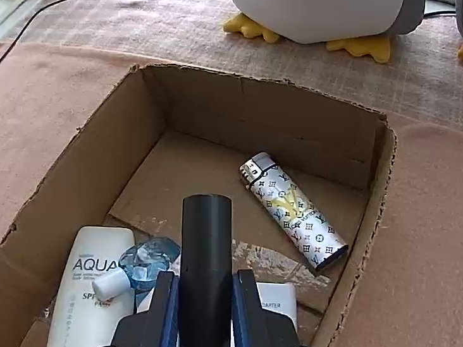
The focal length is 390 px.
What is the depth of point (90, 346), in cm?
18.1
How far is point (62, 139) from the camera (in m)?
0.315
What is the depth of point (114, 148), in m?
0.247
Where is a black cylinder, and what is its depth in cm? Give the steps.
Location: (203, 286)
Edges: (180, 276), (231, 277)
Apparent span = √((231 − 180)² + (277 − 276)²) = 51 px
True span ≈ 1.6 cm
Distance from the camera = focal length × true span / apparent span = 390 × 1.6 / 51 = 12.2 cm
